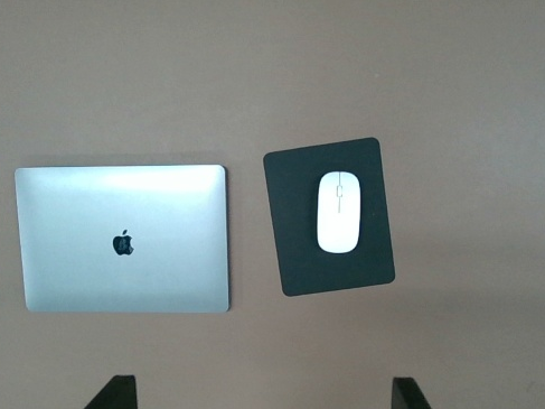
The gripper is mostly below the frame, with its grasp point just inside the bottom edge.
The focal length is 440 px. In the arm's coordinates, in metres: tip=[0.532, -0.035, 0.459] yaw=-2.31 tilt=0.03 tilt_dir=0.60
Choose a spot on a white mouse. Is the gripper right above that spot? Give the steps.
White mouse: at (338, 194)
Going straight down, the gripper lands at: (293, 252)
Error right in the picture ~ 0.063 m
Error up in the picture ~ 0.082 m
Picture right, in the arm's axes = (cos(yaw), sin(yaw)) = (cos(-2.31), sin(-2.31)) = (-0.674, -0.739)
Picture up, in the arm's axes = (-sin(yaw), cos(yaw)) = (0.739, -0.674)
Move = error right * picture right + error up * picture up = 0.063 * (-0.674, -0.739) + 0.082 * (0.739, -0.674) = (0.018, -0.102) m
Goal = tip + move = (0.532, -0.035) + (0.018, -0.102) = (0.550, -0.137) m
Distance to move = sqrt(0.018**2 + (-0.102)**2) = 0.104 m
Lined up (within 0.02 m)? 0.104 >= 0.02, so no
